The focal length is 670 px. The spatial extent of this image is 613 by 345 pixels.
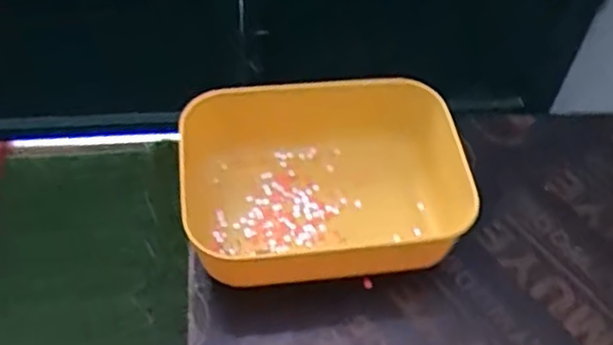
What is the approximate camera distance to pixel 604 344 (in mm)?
443

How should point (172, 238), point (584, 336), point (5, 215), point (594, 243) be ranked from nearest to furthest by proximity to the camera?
1. point (584, 336)
2. point (594, 243)
3. point (172, 238)
4. point (5, 215)

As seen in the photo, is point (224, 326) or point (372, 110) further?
point (372, 110)

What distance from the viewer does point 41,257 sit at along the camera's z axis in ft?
4.95

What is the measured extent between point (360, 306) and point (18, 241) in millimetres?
1304

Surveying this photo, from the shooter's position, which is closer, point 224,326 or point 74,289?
point 224,326

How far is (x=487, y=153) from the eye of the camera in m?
0.54

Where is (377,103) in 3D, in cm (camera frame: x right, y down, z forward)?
(5.5, -5.3, 51.6)

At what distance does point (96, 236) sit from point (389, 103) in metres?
1.08

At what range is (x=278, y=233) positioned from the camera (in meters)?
0.49

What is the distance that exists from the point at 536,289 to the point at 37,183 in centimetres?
140.1

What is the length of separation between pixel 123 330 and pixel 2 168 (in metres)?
0.60

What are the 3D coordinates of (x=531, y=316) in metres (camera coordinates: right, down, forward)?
(0.153, 0.098, 0.454)

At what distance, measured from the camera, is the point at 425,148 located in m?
0.50

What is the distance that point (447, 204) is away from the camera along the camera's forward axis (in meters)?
0.51

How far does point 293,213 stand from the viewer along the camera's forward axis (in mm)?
495

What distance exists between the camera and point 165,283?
1344 millimetres

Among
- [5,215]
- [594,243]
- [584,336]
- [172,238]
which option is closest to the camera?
[584,336]

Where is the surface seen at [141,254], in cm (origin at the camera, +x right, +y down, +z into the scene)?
(-33.7, 16.8, 138.7)

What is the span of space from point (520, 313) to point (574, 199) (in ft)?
0.39

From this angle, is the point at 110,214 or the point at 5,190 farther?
the point at 5,190

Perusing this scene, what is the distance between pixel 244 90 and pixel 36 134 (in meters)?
1.31

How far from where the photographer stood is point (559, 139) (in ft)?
1.81
